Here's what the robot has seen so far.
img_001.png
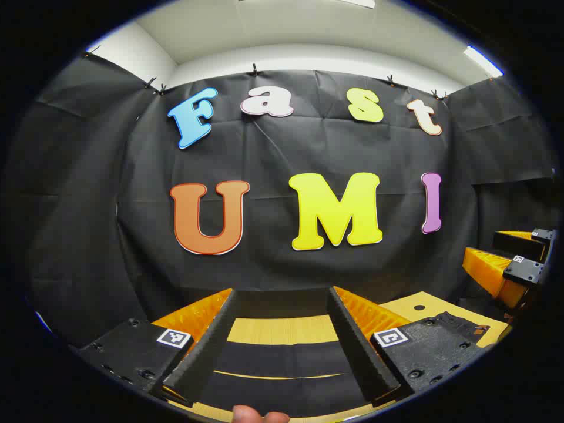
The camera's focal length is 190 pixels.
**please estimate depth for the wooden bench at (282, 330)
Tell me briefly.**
Depth: 561 millimeters.

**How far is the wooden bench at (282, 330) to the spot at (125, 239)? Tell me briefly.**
About 807 millimeters.

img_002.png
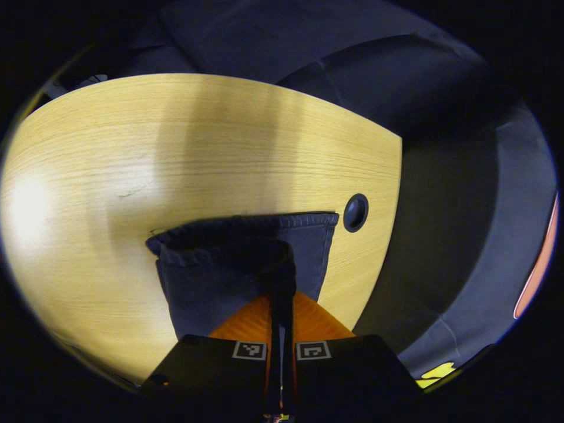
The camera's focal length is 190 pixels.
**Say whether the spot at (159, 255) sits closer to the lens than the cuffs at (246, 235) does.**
yes

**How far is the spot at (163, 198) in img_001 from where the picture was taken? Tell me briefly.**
Maybe 691 millimeters.

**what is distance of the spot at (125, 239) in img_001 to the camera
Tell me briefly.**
Maybe 640 millimeters.

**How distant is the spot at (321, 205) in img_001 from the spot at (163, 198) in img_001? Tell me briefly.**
I'd say 656 millimeters.

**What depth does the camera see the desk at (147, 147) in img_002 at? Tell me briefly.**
Around 117 millimeters.

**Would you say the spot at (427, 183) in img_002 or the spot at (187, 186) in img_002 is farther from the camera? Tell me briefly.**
It's the spot at (427, 183) in img_002.

